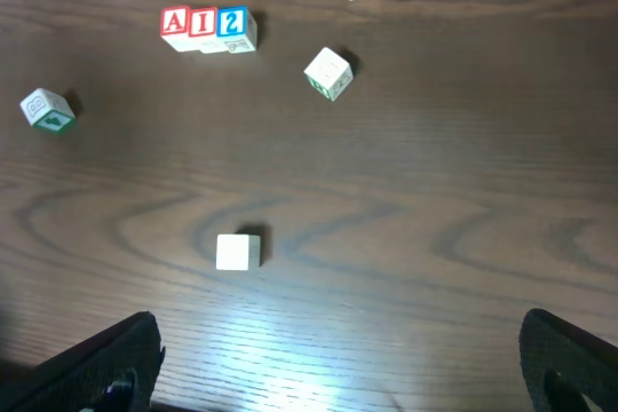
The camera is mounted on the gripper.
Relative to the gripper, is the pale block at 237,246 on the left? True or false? True.
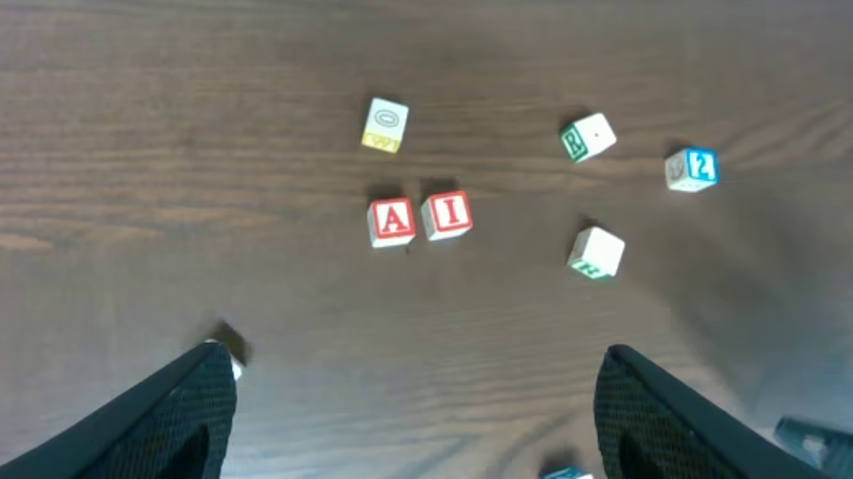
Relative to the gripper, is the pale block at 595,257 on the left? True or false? False.
